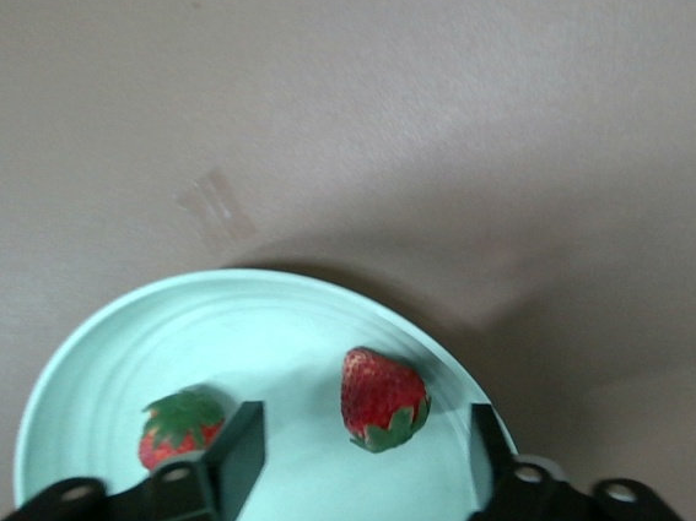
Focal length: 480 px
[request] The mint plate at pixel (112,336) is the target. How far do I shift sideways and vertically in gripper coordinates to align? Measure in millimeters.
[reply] 98mm left, 25mm up
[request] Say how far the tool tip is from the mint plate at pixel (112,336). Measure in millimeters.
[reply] 103mm
